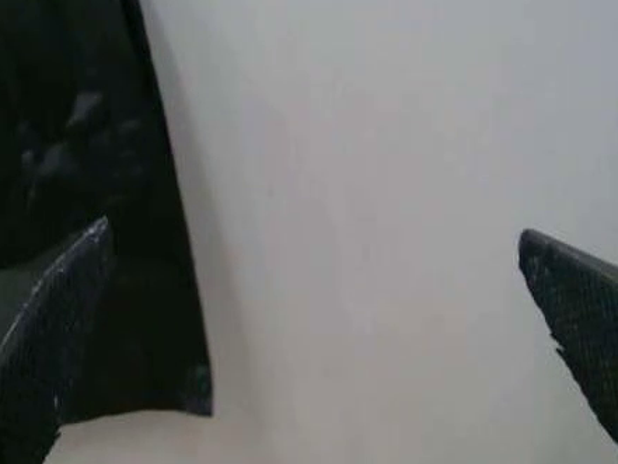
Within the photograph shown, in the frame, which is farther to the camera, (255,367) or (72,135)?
(255,367)

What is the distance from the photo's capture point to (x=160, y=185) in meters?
0.405

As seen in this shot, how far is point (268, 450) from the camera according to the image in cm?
59.2

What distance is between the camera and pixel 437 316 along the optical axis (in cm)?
55.3

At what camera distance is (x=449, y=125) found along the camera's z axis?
49.6cm

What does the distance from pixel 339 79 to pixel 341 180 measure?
3.19 inches

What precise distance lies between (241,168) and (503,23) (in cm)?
28.8

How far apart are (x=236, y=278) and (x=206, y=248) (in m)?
0.043

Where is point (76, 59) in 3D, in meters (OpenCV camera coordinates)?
(-0.210, -0.117, 0.387)

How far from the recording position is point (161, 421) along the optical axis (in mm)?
569

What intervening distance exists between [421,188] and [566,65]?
6.65 inches

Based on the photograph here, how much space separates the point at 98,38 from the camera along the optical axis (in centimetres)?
38.1

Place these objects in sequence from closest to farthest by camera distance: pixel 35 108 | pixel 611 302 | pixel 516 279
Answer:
pixel 611 302
pixel 35 108
pixel 516 279

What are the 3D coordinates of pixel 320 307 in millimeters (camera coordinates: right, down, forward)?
(12, 66, 540)

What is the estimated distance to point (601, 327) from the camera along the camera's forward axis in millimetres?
98

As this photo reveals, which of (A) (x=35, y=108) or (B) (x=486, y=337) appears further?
(B) (x=486, y=337)

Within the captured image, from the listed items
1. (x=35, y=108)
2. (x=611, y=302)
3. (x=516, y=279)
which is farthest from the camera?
(x=516, y=279)

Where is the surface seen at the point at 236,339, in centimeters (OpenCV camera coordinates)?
(-8.9, 9.7, 54.2)

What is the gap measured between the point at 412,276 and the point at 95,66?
37.4cm

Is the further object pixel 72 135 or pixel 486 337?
pixel 486 337

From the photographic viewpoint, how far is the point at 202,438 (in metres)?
0.580

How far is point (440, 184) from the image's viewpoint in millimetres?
513

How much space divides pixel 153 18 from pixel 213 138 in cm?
10.8
